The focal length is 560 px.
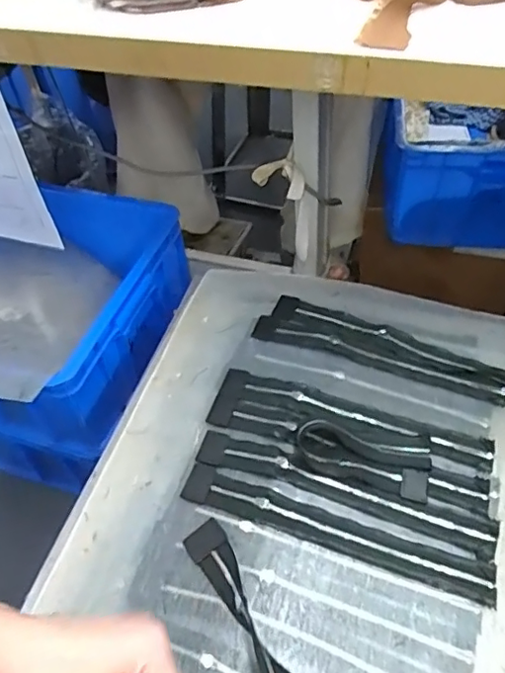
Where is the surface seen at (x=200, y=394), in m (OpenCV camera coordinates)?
(-0.059, 0.065, 0.651)

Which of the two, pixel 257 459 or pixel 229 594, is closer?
pixel 229 594

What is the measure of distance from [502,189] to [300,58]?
0.507 m

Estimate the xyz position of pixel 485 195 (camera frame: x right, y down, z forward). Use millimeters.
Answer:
(375, -228, 884)

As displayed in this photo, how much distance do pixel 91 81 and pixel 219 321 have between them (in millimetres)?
689

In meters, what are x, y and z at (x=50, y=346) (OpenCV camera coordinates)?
(-0.292, 0.013, 0.825)

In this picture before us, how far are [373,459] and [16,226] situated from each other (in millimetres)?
616

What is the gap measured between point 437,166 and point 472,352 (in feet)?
1.125

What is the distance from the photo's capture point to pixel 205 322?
74.3 cm

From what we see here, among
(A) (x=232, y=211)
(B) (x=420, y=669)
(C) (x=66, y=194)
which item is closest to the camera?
(B) (x=420, y=669)

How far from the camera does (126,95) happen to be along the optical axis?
120.5 cm

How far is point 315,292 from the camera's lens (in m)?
0.725

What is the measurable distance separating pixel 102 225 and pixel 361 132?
1.648ft

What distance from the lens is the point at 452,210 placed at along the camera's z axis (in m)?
0.912

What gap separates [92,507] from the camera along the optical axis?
58.6cm

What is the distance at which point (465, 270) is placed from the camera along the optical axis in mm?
1100

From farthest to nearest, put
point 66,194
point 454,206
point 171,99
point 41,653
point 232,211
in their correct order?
1. point 232,211
2. point 171,99
3. point 66,194
4. point 454,206
5. point 41,653

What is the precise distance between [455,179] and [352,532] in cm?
58.9

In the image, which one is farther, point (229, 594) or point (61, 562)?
point (61, 562)

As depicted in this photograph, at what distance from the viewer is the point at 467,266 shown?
1.096m

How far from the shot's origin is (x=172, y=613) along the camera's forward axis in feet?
1.657

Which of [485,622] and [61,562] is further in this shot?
[61,562]

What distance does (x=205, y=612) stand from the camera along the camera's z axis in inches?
19.84
